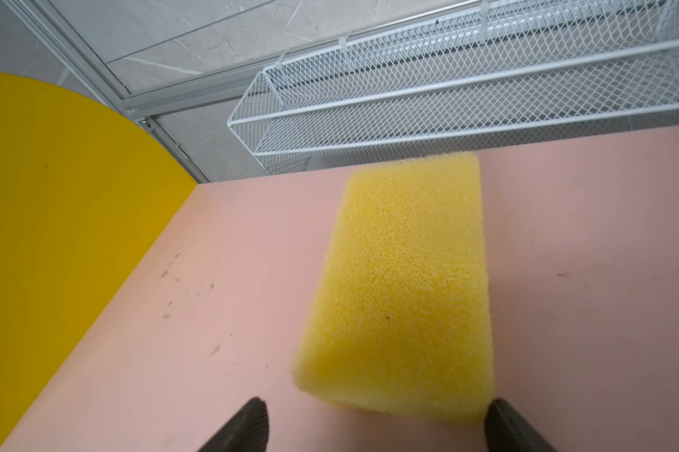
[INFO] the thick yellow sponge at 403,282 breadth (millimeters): 67
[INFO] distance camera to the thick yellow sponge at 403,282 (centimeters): 10.8
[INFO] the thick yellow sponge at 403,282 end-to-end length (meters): 0.109
